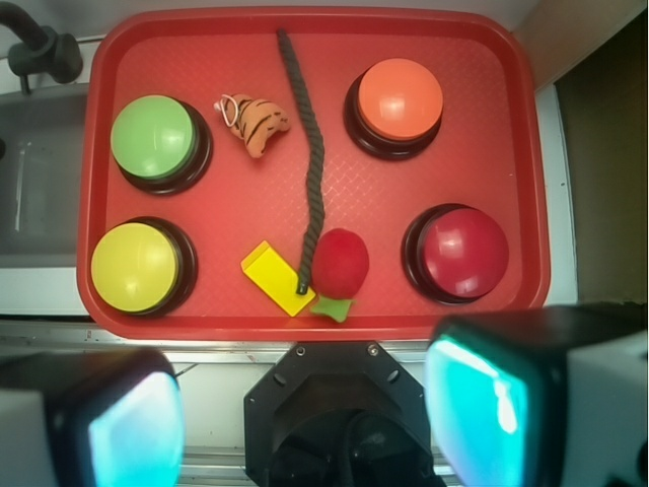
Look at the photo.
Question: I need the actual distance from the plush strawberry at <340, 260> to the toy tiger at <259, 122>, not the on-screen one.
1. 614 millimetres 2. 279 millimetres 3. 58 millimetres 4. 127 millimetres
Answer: 4

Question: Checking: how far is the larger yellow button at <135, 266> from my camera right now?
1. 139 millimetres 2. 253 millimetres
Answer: 2

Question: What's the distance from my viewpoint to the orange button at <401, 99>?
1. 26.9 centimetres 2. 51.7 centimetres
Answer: 1

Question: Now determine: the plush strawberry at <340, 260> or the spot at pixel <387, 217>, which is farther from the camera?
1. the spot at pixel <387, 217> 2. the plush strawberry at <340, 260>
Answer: 1

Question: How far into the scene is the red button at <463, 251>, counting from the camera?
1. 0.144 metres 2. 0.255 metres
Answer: 2

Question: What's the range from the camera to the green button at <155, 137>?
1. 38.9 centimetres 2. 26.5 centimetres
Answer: 2

